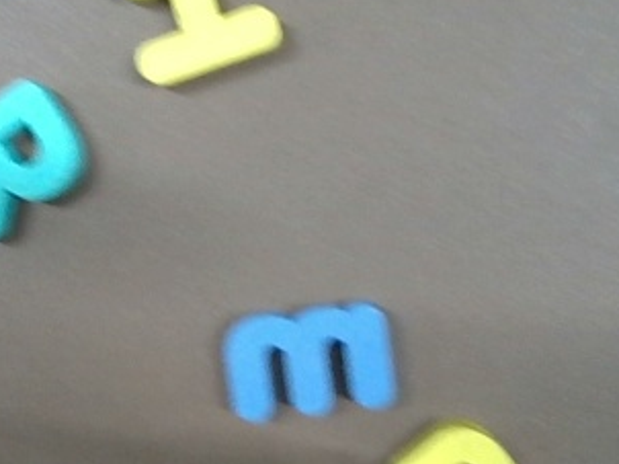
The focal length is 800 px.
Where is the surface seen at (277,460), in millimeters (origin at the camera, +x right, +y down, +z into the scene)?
(-8, 55, 190)

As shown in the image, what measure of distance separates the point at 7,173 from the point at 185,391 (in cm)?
6.6

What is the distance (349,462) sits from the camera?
18.9cm

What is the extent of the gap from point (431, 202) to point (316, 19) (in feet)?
0.161

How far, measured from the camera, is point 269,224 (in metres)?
0.185

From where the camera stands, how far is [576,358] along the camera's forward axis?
187 millimetres

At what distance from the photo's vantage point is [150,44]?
0.598 ft

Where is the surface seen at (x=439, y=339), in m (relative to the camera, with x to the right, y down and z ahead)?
(0.030, 0.025, 0.187)

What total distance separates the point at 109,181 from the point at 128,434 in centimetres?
6.1

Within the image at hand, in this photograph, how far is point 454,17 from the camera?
18.1 cm

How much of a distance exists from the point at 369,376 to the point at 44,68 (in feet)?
0.342

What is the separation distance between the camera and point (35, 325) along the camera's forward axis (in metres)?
0.188

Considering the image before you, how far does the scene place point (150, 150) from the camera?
0.184m

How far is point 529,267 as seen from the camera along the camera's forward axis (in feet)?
0.608

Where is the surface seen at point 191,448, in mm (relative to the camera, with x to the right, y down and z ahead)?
(-29, 52, 190)

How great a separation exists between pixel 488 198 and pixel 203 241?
0.066m

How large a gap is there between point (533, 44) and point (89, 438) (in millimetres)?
139

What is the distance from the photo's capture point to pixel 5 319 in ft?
0.616
